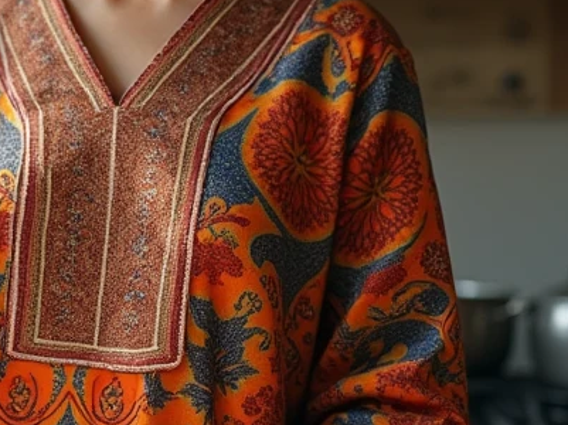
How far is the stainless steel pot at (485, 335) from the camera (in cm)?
263.1
